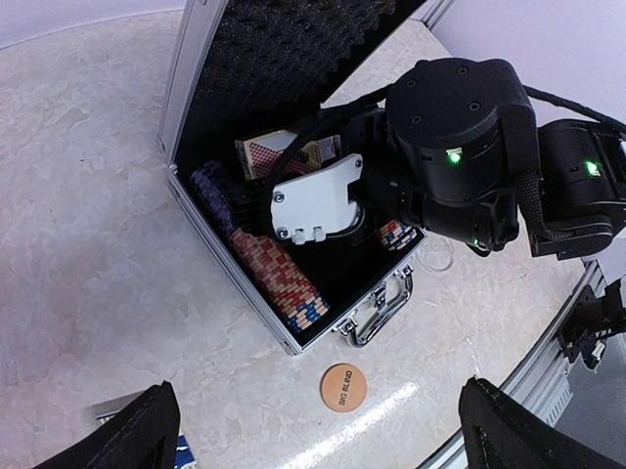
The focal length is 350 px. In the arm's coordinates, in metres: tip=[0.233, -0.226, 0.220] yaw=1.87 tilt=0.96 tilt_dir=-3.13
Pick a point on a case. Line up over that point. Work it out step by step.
Case: pixel (257, 63)
Where the gripper would land: (227, 393)
Offset right in the picture ~ -0.018 m, after correcting for the viewing angle (in raw pixels, the point is right of the landing spot)
Offset up in the picture ~ 0.231 m
Picture right, in the arm's axes = (cos(yaw), sin(yaw)) = (cos(1.87), sin(1.87)) = (-0.295, 0.956)
Picture up, in the arm's axes = (-sin(yaw), cos(yaw)) = (-0.956, -0.295)
Move = offset right * picture right + offset up * picture up = -0.018 * (-0.295, 0.956) + 0.231 * (-0.956, -0.295) = (-0.216, -0.085) m
Target = tip + move = (0.233, -0.226) + (-0.216, -0.085) = (0.017, -0.311) m
Distance to move = sqrt((-0.216)**2 + (-0.085)**2) = 0.232 m
Lined up before moving (within 0.02 m)? 0.232 >= 0.02, so no
